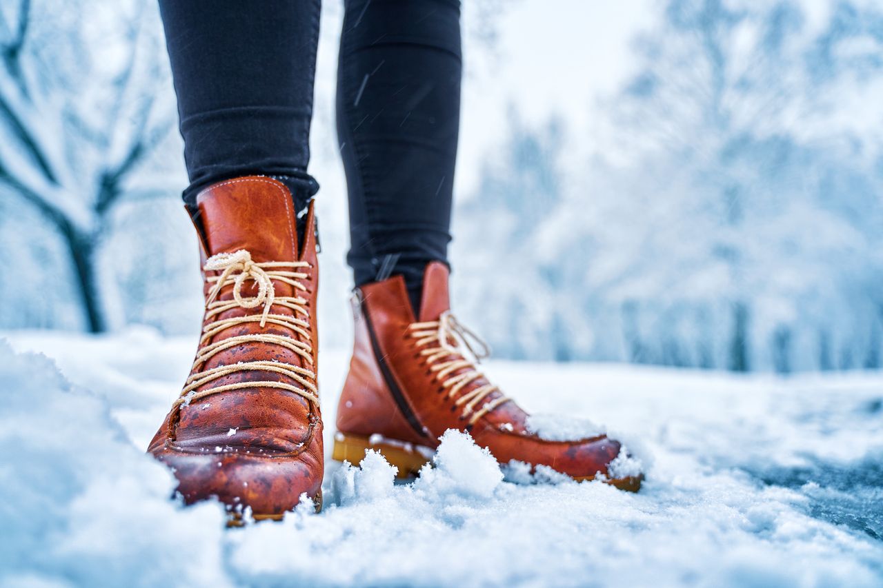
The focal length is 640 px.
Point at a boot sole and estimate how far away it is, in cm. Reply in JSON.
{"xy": [419, 458], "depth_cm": 55.4}
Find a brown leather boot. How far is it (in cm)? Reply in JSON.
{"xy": [251, 359], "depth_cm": 43.3}
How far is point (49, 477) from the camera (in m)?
0.285
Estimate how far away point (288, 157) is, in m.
0.486
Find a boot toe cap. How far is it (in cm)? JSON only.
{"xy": [245, 478], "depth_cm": 35.0}
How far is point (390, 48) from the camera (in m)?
0.625
